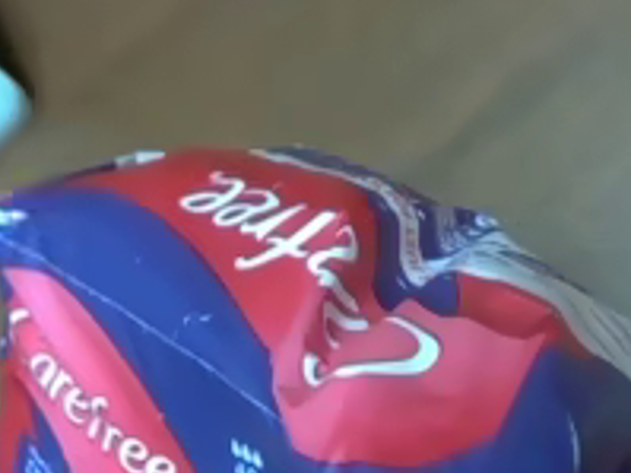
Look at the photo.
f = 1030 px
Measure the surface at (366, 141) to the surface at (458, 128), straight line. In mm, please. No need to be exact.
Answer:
31
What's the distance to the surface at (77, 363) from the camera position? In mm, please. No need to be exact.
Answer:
120
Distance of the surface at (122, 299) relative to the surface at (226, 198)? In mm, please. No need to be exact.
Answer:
16
